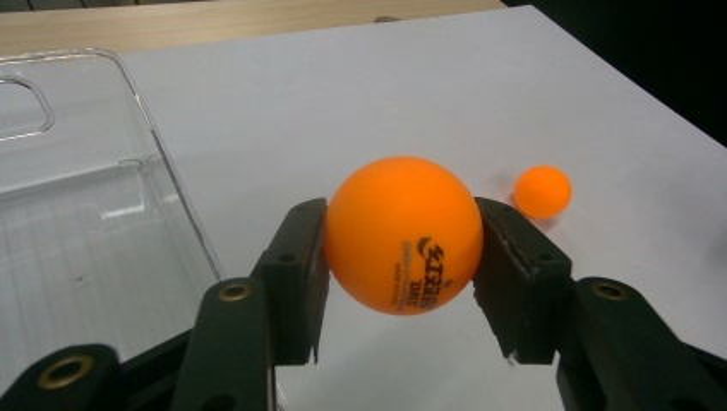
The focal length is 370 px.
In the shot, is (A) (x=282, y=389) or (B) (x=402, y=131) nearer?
(A) (x=282, y=389)

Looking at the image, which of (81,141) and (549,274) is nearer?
(549,274)

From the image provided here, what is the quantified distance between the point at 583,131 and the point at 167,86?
39.1cm

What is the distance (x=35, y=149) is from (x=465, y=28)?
1.434 feet

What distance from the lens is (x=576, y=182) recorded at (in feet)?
1.09

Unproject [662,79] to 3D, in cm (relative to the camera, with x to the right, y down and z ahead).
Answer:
(60.0, -25.4, 74.1)

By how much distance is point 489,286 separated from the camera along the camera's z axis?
0.08 metres

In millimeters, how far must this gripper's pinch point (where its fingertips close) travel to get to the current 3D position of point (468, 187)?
197

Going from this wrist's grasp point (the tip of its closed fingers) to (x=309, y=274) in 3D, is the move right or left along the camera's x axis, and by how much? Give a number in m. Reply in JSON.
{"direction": "left", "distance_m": 0.020}

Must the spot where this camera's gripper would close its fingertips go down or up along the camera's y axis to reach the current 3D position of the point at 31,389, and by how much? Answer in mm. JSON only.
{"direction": "down", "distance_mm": 17}

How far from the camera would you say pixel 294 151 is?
270mm

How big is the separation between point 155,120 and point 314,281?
0.23m

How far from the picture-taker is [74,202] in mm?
208

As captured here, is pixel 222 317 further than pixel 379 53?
No

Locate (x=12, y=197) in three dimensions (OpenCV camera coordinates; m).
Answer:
(-0.191, -0.004, 0.201)

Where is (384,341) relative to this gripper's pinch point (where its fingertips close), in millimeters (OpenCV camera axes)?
(2, 68, 94)

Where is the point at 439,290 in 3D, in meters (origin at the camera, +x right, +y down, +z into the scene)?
(0.015, 0.016, 0.072)

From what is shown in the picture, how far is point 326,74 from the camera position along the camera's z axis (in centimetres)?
33.1

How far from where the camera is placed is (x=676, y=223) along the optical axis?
13.22 inches

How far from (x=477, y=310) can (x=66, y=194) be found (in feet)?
0.83

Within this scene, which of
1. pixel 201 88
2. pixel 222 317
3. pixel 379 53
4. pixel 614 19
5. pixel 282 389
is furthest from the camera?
pixel 614 19

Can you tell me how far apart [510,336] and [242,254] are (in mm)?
173

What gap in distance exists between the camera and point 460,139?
0.33 m

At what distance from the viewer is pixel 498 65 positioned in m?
0.42

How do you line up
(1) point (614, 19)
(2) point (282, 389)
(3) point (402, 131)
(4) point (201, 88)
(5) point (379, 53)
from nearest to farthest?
(2) point (282, 389), (4) point (201, 88), (3) point (402, 131), (5) point (379, 53), (1) point (614, 19)

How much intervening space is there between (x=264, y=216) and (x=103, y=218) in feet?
0.29

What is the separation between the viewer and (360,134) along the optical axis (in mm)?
298
